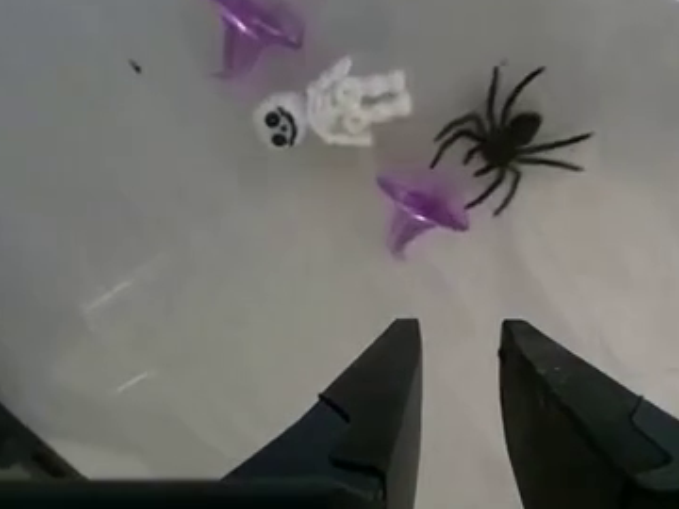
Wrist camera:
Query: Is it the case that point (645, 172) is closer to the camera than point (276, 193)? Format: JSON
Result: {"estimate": true}
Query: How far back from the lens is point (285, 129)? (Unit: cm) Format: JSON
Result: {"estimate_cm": 14.2}
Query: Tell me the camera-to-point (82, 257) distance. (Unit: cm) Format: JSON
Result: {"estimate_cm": 17.7}
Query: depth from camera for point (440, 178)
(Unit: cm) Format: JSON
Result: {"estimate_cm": 14.7}
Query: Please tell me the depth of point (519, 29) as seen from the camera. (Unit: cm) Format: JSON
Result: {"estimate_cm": 13.0}
